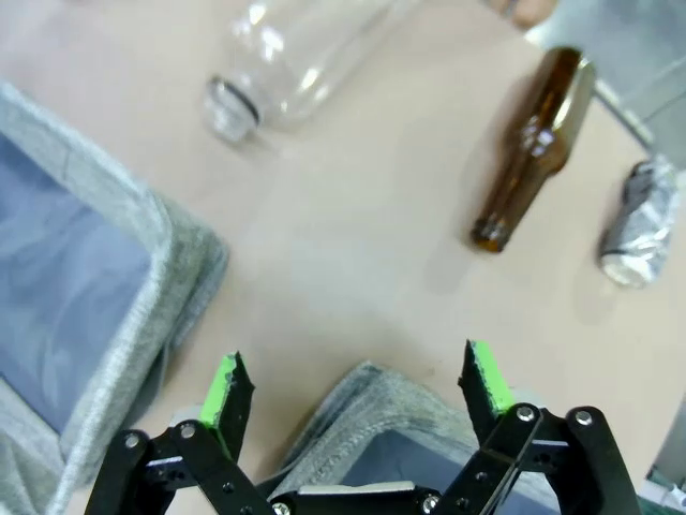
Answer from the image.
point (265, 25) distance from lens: 276 mm
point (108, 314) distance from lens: 231 mm
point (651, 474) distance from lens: 281 mm
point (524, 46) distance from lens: 307 mm
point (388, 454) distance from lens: 246 mm
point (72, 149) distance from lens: 154 mm
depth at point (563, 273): 285 mm
